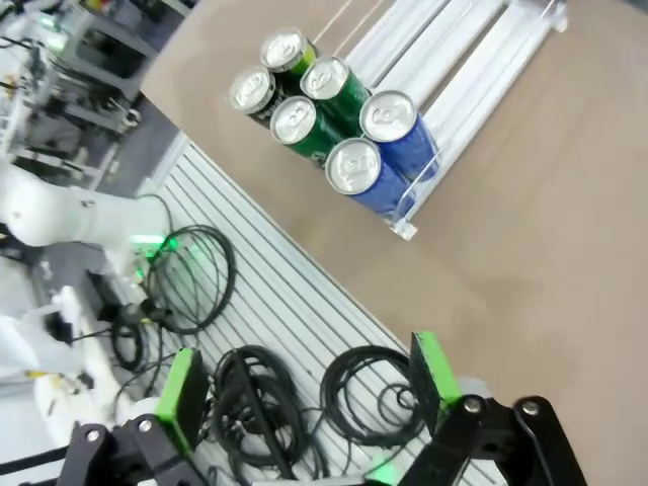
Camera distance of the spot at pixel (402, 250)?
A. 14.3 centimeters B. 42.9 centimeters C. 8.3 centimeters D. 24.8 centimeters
B. 42.9 centimeters

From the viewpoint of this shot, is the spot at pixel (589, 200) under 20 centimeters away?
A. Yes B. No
B. No

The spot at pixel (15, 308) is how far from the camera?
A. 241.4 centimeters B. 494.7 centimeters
A. 241.4 centimeters

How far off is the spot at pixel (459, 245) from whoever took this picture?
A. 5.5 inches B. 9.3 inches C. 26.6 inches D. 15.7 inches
D. 15.7 inches

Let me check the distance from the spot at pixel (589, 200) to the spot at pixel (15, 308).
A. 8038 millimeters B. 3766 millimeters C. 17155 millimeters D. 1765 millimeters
B. 3766 millimeters

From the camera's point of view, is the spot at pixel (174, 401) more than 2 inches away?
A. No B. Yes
B. Yes

